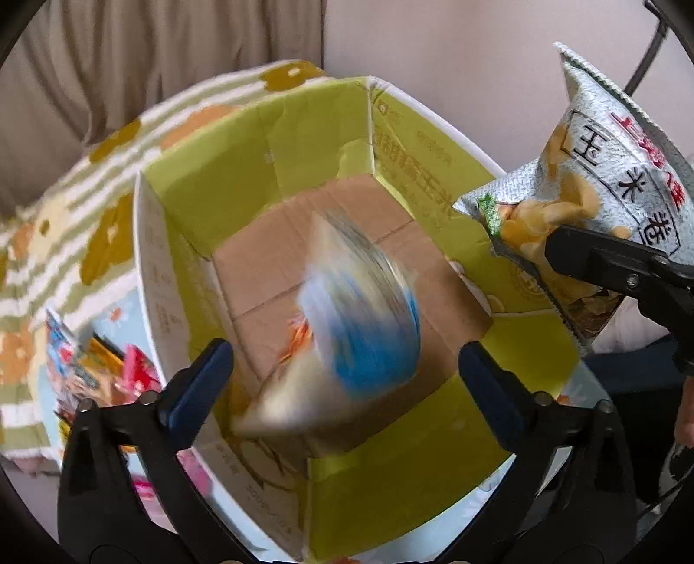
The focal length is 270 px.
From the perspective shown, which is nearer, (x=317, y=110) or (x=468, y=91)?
(x=317, y=110)

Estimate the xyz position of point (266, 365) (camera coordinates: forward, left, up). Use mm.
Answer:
(217, 71, -89)

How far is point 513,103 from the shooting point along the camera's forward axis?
0.47m

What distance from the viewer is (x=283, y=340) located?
0.23 m

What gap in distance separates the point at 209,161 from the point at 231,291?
127 mm

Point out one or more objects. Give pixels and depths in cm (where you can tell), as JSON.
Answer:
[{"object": "blue-and-white snack bag", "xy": [360, 330]}, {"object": "green-lined box", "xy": [278, 143], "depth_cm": 24.6}]

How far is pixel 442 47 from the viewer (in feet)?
1.74

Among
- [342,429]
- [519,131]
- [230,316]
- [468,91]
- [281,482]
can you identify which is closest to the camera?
[281,482]

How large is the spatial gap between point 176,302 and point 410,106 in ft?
0.84

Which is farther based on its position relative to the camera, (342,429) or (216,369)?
(342,429)

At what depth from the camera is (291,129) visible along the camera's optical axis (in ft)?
0.80

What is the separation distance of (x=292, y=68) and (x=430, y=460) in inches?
46.04

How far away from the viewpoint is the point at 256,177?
0.26m

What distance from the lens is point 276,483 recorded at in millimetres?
119

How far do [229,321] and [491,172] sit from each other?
0.26 metres

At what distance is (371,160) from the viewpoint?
30.6cm

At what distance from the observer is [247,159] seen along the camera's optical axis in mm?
237

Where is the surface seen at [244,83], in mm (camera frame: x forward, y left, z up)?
(784, 386, 692)
